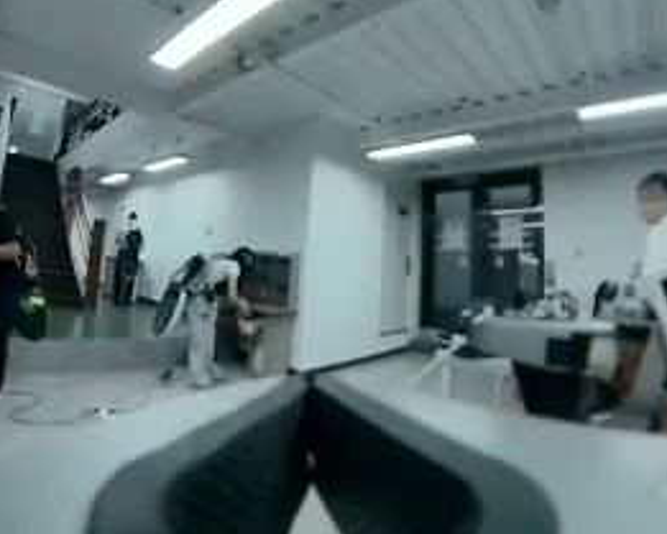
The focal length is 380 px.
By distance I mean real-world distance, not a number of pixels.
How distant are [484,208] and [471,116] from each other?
6.297 feet

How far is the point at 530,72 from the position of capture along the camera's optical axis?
3069mm

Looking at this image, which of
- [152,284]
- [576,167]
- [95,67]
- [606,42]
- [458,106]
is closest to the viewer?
[606,42]

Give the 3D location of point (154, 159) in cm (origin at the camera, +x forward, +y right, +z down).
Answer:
(532.3, -273.6, -159.0)

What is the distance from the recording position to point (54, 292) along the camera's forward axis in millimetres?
4849

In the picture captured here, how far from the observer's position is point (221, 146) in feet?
16.735

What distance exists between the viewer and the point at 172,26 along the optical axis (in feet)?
8.298

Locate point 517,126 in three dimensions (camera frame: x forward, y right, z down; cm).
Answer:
(429.9, 227.7, -163.1)

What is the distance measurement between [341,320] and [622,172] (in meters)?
4.100

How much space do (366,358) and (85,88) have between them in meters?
4.632

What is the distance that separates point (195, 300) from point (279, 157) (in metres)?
2.070

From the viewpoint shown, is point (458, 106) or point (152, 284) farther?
point (152, 284)

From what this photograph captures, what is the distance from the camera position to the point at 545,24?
92.79 inches

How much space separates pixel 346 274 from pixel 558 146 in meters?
3.209

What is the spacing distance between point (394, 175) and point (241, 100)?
253.4cm

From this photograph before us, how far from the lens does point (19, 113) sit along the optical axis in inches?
199.91

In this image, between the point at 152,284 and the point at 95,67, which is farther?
the point at 152,284

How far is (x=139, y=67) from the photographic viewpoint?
3161 mm

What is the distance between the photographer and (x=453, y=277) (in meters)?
5.755

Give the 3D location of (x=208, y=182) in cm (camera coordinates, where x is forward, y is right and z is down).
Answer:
(520.8, -178.8, -118.1)

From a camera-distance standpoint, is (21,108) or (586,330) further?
(21,108)

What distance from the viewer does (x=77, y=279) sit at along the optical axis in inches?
200.18

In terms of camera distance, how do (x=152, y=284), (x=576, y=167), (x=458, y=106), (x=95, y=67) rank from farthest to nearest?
(x=152, y=284) → (x=576, y=167) → (x=458, y=106) → (x=95, y=67)
